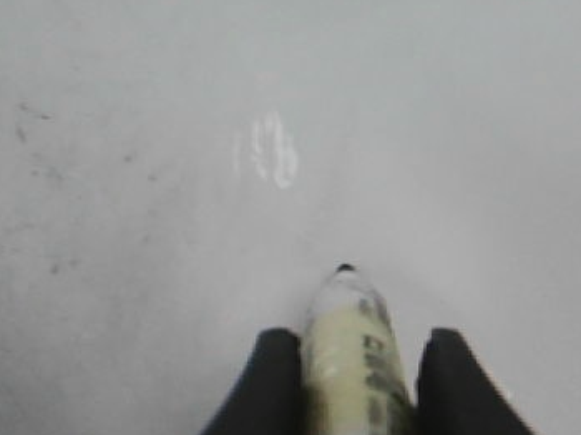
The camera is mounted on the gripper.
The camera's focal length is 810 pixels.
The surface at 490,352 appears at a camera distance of 16.9cm.
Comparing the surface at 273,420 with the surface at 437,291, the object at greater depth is the surface at 437,291.
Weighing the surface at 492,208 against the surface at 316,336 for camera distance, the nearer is the surface at 316,336.
